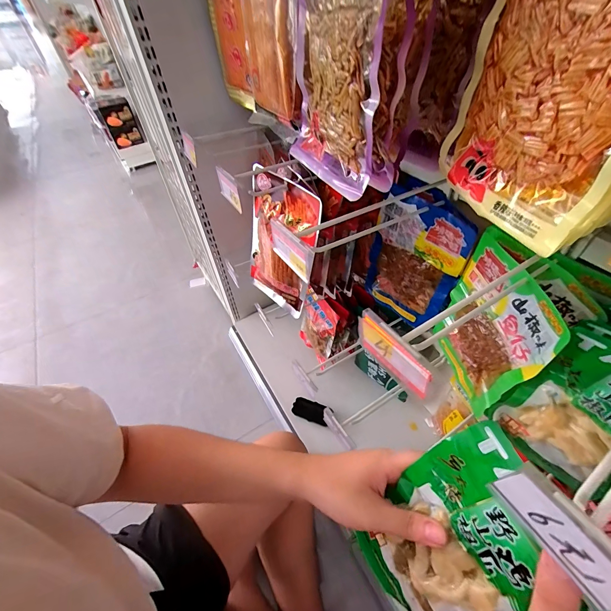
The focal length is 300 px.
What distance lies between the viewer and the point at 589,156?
0.203 m

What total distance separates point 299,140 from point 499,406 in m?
0.425

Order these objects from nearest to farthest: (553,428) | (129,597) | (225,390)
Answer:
1. (129,597)
2. (553,428)
3. (225,390)

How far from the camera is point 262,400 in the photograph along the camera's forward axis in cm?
99.2

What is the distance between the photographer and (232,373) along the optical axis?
107.4 centimetres

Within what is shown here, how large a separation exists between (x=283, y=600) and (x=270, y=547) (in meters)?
0.102

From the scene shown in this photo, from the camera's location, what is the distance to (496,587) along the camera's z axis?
22.4 cm

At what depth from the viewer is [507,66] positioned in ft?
0.748

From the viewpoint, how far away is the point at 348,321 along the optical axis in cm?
79.6

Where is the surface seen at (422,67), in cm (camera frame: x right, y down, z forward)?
(10.2, -20.7, 25.9)

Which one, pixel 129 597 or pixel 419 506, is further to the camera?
pixel 129 597

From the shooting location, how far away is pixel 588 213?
0.218m

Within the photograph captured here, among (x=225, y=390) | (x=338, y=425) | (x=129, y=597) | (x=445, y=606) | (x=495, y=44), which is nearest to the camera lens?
(x=495, y=44)

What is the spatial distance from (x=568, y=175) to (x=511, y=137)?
5.5cm

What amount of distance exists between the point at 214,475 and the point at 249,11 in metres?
0.593

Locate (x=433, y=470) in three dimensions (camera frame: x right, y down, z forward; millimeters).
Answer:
(110, 141, 256)

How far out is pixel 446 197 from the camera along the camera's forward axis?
0.452m

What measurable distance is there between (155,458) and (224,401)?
71.2 cm

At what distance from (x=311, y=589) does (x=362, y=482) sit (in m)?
0.539

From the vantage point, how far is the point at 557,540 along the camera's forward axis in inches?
6.59

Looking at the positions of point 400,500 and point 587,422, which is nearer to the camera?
point 400,500

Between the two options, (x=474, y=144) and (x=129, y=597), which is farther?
(x=129, y=597)

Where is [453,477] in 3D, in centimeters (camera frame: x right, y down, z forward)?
(12.2, 14.2, 24.6)
